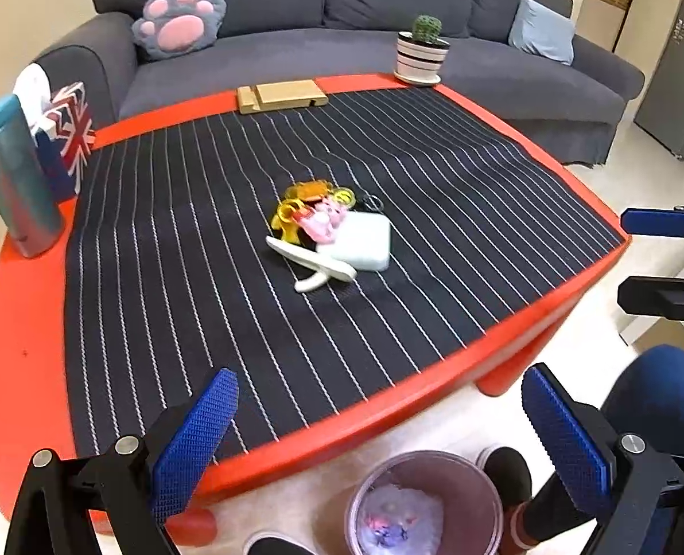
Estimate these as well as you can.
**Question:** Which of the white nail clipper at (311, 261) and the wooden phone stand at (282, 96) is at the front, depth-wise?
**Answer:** the white nail clipper

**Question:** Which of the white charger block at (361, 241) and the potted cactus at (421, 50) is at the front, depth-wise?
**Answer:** the white charger block

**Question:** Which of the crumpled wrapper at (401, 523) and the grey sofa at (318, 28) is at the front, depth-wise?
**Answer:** the crumpled wrapper

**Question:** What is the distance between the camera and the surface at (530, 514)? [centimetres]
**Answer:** about 37.2 centimetres

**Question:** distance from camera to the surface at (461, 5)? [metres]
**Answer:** about 1.075 metres

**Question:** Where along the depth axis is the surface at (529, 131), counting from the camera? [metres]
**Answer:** about 1.100 metres

